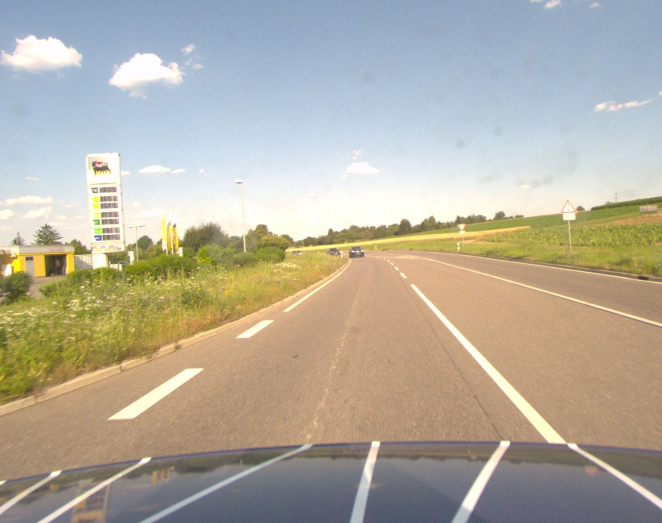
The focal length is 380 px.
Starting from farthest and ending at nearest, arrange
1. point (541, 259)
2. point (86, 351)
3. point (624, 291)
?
point (541, 259) → point (624, 291) → point (86, 351)

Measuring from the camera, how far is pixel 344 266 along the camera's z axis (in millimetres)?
30450

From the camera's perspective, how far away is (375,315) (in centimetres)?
887

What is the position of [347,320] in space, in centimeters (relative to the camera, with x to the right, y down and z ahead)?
(44, 131, 854)

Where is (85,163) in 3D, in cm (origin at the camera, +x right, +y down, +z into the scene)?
(-1196, -488, 2052)

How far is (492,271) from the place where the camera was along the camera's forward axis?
696 inches

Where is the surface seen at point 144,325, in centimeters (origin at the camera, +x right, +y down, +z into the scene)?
(-331, 116, 748)

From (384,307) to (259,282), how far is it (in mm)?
5977

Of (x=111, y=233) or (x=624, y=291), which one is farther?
(x=111, y=233)

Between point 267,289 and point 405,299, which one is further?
point 267,289

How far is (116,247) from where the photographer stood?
2060 cm

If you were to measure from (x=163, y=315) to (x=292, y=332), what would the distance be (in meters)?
2.55

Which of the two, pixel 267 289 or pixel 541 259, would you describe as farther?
pixel 541 259

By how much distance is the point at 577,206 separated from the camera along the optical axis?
1796 centimetres

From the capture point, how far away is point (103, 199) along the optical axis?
20.5m

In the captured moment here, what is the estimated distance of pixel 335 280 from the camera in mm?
18787

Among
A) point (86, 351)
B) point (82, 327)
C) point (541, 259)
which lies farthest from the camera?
point (541, 259)

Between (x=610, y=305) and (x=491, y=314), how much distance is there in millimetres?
2928

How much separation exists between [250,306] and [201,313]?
53.2 inches

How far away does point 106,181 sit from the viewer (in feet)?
66.8

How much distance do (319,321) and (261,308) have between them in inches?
75.7

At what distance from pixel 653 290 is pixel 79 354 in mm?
12816

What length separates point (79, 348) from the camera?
19.9 ft
